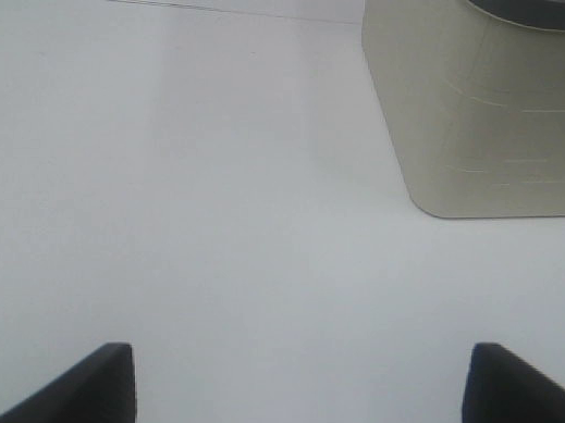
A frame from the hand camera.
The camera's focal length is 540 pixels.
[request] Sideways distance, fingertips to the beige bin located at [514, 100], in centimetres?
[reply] My estimate is 15.5 centimetres right.
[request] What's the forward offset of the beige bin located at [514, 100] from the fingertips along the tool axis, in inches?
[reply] 11.3 inches from the fingertips.
